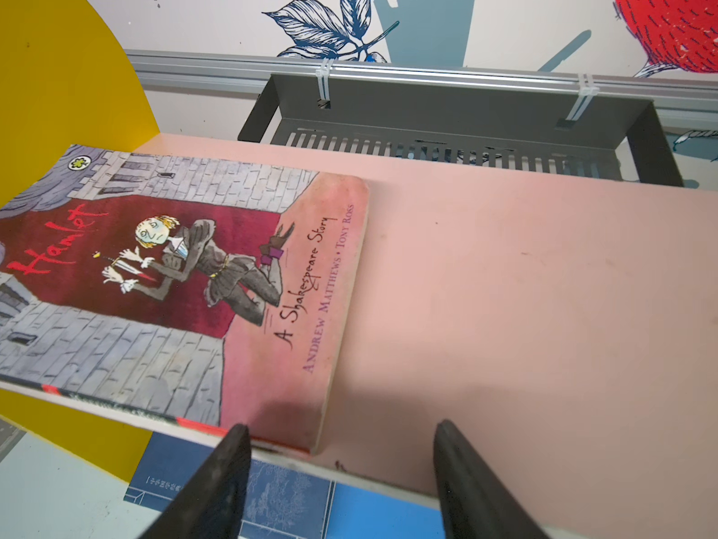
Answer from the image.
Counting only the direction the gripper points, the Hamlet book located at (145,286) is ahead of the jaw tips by 6 centimeters.
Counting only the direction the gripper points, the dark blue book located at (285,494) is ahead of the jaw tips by 10 centimeters.
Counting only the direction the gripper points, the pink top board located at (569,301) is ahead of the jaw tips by 6 centimeters.
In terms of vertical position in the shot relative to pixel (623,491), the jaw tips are further up.
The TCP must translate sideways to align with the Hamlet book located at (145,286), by 9 centimeters to the left.
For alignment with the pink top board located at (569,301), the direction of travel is right.
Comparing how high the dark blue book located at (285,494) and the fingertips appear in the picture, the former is lower.
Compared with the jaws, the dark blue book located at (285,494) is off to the left.
